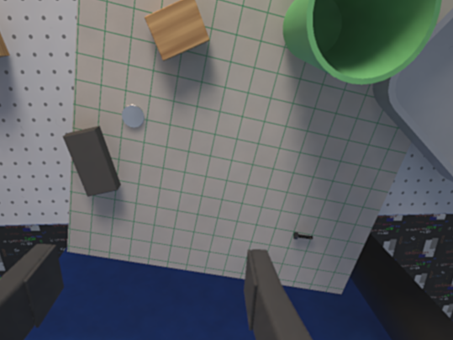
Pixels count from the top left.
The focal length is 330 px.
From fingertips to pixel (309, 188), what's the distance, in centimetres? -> Approx. 21.4 centimetres.
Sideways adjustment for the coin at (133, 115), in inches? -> 1.6 inches to the left.
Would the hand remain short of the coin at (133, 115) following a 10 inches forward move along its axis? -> No.
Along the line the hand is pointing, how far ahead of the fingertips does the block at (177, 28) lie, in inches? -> Approx. 6.0 inches.
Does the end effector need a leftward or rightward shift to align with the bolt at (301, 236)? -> Right.
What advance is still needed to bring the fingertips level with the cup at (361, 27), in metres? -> Approx. 0.141 metres.
